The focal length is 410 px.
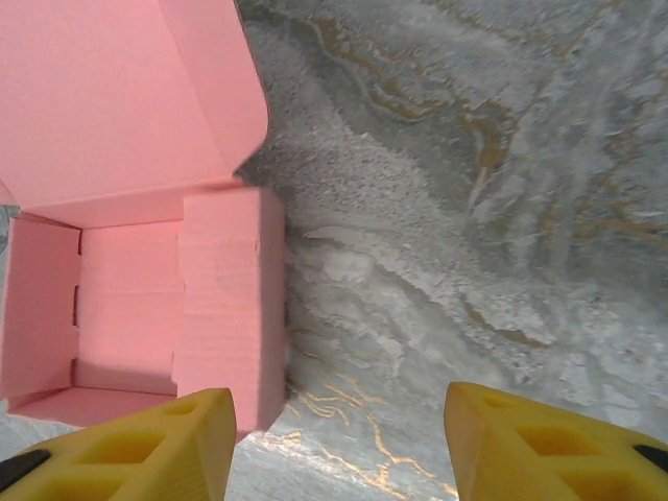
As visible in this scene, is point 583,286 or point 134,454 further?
point 583,286

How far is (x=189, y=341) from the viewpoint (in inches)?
6.85

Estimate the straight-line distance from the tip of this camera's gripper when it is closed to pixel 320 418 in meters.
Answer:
0.114

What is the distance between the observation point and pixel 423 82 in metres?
0.191

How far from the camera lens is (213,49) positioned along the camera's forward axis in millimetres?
152

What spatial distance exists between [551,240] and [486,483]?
12.4cm

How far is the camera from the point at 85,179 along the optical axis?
20.2 centimetres

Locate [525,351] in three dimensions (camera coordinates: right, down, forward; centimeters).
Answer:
(7.9, 4.2, 16.8)

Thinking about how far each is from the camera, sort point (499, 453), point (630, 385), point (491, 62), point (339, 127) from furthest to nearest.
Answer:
point (339, 127) → point (491, 62) → point (630, 385) → point (499, 453)

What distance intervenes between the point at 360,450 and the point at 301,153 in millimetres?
148

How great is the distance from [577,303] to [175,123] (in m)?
0.182

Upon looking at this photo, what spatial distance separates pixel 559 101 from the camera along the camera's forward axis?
17.0 centimetres

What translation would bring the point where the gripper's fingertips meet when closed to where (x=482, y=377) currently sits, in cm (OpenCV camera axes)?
(6.2, 1.9, 8.0)

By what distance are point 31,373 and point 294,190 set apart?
182mm

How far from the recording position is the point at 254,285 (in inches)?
6.52

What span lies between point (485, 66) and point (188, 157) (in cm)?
13.9

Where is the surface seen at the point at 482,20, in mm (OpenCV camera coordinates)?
(67, -105, 184)

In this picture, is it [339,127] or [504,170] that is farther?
[339,127]

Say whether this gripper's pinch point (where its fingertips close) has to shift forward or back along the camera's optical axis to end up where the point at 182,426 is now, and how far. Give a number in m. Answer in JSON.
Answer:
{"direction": "back", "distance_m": 0.021}

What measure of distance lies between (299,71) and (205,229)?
10.1 cm

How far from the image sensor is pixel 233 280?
0.555ft

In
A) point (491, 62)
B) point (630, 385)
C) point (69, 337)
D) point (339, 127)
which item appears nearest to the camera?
point (630, 385)

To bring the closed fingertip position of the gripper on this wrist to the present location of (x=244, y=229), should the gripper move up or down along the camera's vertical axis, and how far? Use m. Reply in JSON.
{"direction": "up", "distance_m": 0.044}

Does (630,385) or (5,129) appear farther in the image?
(5,129)

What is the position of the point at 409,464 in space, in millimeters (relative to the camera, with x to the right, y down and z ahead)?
(33, 96, 181)

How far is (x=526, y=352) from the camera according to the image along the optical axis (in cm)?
16.8

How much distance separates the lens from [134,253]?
0.243 meters
